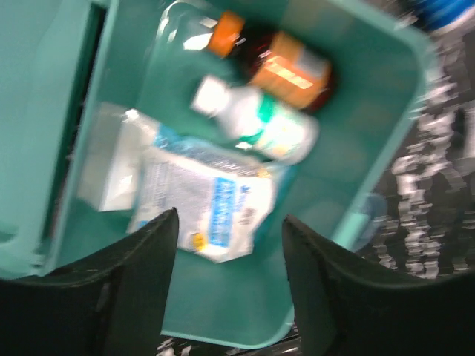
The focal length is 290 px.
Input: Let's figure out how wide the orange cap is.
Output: About 1.7 cm
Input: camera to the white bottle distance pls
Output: About 21.9 cm
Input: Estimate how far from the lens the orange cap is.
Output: About 20.3 cm
